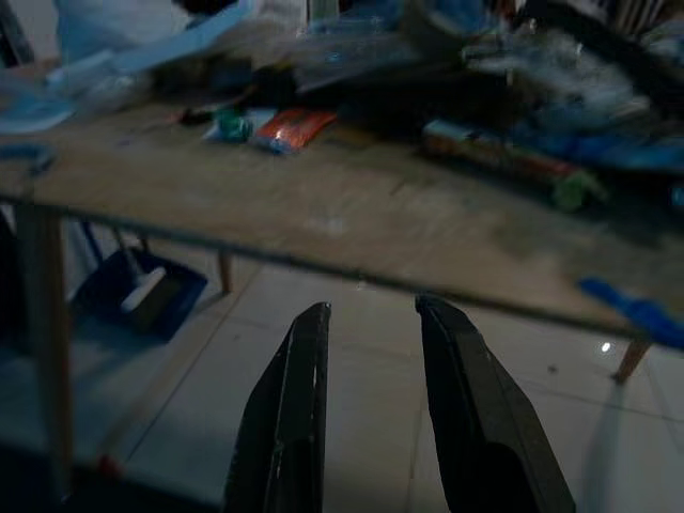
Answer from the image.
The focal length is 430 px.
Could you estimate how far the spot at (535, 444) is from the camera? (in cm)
Roughly 6.5 cm.
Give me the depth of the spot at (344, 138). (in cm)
Its depth is about 43.7 cm.
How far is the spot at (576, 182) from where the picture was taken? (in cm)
33.2 cm or so.
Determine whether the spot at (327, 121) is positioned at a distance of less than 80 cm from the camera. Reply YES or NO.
YES
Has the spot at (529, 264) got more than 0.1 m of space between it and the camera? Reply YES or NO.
YES
